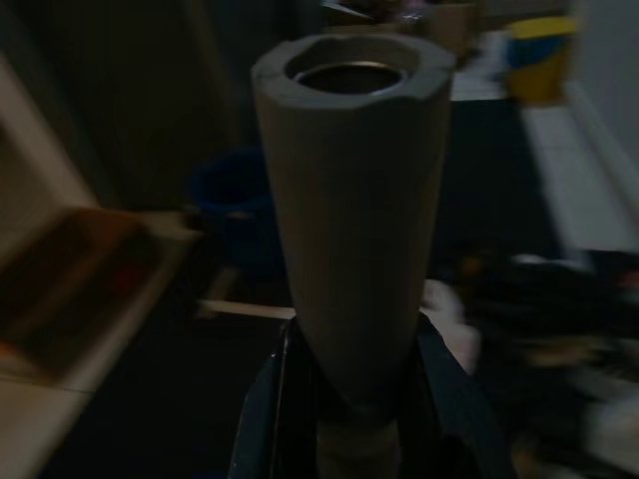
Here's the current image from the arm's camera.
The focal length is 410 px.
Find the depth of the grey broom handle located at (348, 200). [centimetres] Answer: 5.5
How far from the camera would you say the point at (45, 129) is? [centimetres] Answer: 101.0
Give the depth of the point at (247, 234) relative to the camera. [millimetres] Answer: 865
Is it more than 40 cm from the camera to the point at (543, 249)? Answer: Yes.
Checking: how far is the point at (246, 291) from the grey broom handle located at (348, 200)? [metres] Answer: 0.918
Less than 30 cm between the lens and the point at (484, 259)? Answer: No.
